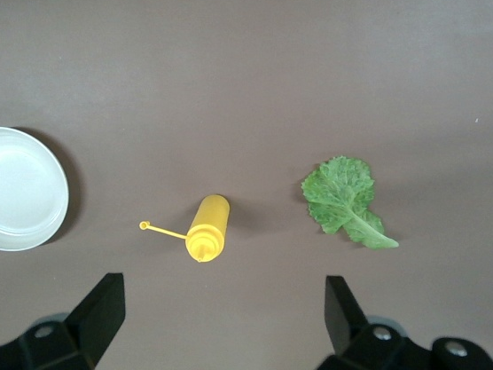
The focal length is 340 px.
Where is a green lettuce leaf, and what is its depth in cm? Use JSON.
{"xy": [338, 188], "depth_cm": 52.7}
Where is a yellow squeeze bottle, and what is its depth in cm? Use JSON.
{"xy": [204, 239], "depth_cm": 40.4}
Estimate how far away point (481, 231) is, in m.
0.558
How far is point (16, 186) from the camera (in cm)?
54.4
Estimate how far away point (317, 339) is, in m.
0.595
